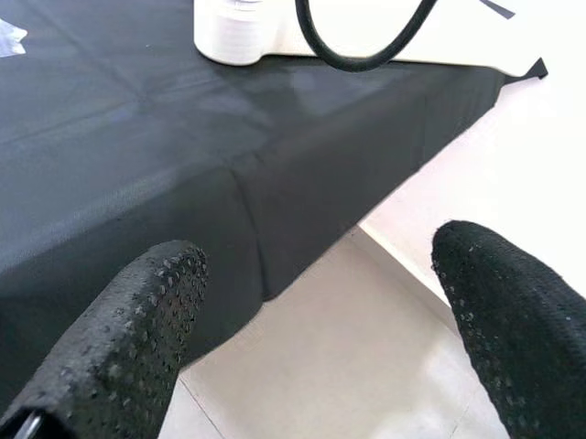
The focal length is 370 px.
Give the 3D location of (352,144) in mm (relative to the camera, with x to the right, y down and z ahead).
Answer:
(40, -55, 270)

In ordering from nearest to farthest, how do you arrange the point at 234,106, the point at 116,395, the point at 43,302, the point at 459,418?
1. the point at 116,395
2. the point at 43,302
3. the point at 234,106
4. the point at 459,418

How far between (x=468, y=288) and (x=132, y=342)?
0.069m

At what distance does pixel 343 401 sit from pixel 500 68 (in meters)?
0.703

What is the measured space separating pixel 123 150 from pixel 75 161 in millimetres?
21

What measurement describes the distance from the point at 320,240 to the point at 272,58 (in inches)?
5.84

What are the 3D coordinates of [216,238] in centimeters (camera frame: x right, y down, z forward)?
(-4.3, 1.0, 19.8)

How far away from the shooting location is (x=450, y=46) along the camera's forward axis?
0.362 m

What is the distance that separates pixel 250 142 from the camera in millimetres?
211

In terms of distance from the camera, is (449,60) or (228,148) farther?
(449,60)

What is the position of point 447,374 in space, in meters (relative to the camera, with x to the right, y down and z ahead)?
(0.364, 0.378, 0.910)

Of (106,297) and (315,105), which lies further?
(315,105)

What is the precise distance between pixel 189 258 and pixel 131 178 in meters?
0.101

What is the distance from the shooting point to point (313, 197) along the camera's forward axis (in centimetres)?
25.3

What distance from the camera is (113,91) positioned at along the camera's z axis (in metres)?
0.208

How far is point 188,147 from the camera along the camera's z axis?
7.61 inches

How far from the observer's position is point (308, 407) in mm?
789

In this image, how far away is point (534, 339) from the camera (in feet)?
0.207

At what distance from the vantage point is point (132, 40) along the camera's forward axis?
251 millimetres

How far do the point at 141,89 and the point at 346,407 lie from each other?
0.786 m

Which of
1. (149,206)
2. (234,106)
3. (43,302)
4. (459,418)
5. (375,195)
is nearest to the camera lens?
(43,302)

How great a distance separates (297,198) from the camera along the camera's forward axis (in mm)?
240

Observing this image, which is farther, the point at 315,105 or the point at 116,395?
the point at 315,105
